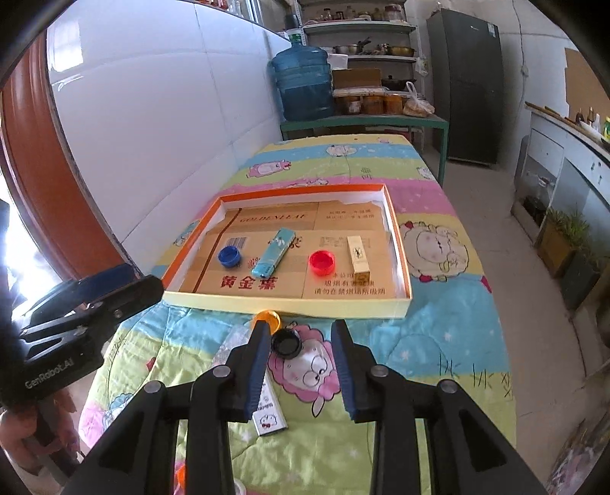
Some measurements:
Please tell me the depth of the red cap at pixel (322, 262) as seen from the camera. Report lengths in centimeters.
Approximately 28.7 cm.
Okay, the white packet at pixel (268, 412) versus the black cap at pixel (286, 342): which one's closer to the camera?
The white packet is nearer the lens.
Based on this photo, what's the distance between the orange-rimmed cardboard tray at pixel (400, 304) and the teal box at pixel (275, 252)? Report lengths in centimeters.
Straight line: 16.8 cm.
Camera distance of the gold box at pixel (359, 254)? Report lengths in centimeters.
Around 26.6 cm.
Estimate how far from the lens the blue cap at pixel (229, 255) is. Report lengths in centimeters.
It's about 31.7 cm away.
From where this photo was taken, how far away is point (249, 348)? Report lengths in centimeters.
Point (249, 348) sits about 9.4 cm away.
